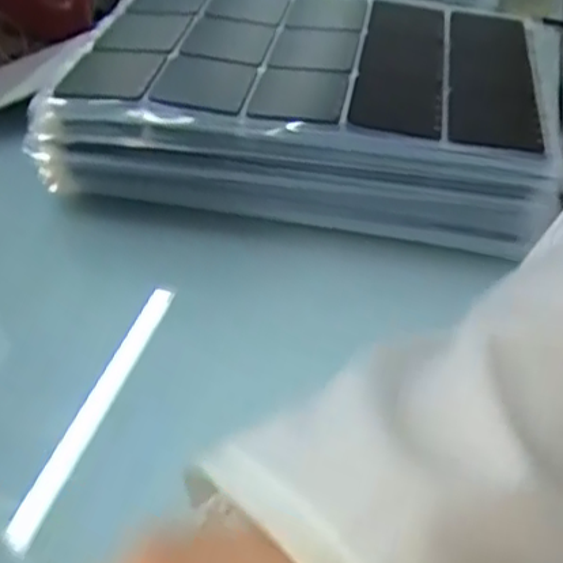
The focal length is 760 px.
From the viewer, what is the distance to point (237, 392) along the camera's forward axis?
0.514m

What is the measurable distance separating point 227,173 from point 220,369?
158 mm

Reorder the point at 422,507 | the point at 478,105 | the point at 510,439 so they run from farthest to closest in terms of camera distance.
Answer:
1. the point at 478,105
2. the point at 510,439
3. the point at 422,507

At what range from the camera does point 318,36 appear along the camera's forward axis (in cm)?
49.0

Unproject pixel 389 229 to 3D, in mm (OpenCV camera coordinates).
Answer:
(57, -28, 401)

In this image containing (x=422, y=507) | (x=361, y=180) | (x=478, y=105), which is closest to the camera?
(x=422, y=507)

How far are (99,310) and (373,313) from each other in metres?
0.203

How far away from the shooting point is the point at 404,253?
408 mm

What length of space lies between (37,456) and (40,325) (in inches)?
4.00

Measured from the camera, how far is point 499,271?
0.401 meters

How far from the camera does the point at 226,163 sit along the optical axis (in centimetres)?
40.1

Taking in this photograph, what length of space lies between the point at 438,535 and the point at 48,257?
1.282 feet

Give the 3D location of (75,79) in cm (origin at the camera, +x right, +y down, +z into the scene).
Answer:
(-11.4, -11.1, 42.6)

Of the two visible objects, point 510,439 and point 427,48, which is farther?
point 427,48

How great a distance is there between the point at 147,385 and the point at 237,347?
75mm

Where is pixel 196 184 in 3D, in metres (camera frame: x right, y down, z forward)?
(-0.045, -0.052, 0.409)

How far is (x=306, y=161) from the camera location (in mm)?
391

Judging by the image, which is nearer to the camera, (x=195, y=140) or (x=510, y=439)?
(x=510, y=439)

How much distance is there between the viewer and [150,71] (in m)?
0.431

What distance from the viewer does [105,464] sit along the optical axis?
55.0 cm

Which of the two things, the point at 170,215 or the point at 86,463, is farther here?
the point at 86,463

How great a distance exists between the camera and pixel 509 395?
231 millimetres

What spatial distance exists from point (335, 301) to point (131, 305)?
16.1 centimetres
